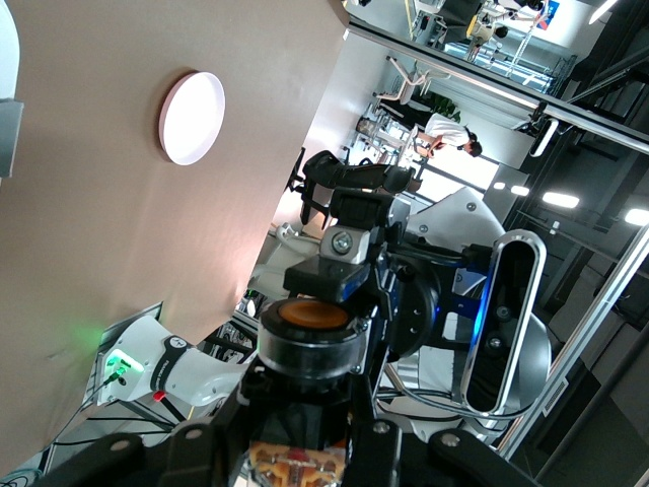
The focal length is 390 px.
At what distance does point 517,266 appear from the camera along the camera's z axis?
0.235 metres

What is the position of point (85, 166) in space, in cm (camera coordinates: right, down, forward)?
(-36.4, -12.2, 58.7)

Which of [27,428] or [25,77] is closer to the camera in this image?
[25,77]

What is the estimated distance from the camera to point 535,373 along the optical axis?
335 millimetres

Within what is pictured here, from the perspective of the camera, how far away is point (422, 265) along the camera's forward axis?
0.831 feet

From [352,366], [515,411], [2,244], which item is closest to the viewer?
[352,366]

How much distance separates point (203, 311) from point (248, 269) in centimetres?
29.7

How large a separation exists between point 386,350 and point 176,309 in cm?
100.4

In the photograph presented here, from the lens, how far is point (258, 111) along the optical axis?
3.329ft

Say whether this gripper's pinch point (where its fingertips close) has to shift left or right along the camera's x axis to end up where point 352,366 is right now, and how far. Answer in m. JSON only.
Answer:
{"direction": "right", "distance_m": 0.019}

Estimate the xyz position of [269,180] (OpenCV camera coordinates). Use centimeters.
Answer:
(-19.5, -22.6, 131.2)

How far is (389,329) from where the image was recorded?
22.0cm

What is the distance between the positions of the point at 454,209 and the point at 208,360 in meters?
0.766

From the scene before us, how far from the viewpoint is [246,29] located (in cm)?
80.6

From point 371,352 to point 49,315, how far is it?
667 mm

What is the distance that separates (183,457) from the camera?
0.327ft

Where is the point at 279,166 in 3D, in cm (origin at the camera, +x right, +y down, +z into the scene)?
(-16.6, -27.8, 134.9)

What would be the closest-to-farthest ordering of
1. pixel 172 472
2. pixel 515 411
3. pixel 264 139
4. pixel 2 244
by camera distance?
1. pixel 172 472
2. pixel 515 411
3. pixel 2 244
4. pixel 264 139

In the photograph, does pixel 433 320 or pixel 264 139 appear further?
pixel 264 139

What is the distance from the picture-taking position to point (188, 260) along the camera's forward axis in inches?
40.69

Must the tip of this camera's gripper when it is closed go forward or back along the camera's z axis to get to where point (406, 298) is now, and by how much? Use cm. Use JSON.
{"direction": "forward", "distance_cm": 7.5}

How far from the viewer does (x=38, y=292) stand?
2.005ft

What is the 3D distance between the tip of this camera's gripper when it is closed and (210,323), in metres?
1.330

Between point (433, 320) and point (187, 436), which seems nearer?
point (187, 436)

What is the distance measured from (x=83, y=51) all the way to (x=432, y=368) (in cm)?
56.6

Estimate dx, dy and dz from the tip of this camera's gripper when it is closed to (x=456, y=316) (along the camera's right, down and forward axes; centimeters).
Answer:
(10.2, -1.4, 11.5)

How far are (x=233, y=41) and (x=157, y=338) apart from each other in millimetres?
659
